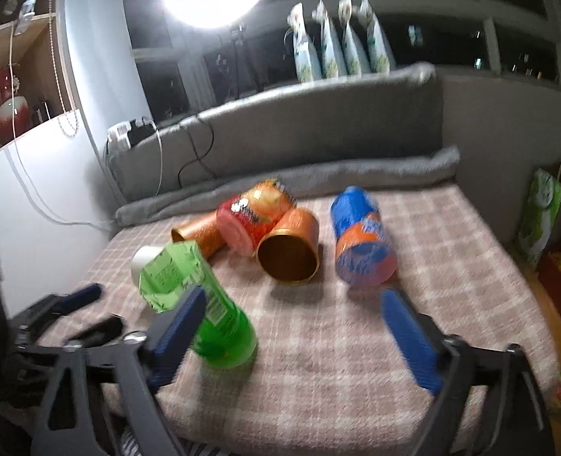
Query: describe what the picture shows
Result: A gripper with blue-tipped fingers is over a brownish checked surface with several colourful cup- or can-like objects on it, and a grey padded barrier and windows behind.
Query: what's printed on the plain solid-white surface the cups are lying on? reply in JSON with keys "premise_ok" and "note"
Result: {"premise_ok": false, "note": "The surface isn't plain white, it has a brownish checked pattern."}
Query: Determine the distance from the red cup near (252, 217) to the blue-orange cup near (361, 237). Answer in millimetres. No need to be exact. Don't use digits.
Result: One hundred forty-four millimetres.
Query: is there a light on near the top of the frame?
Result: Yes, a bright one.
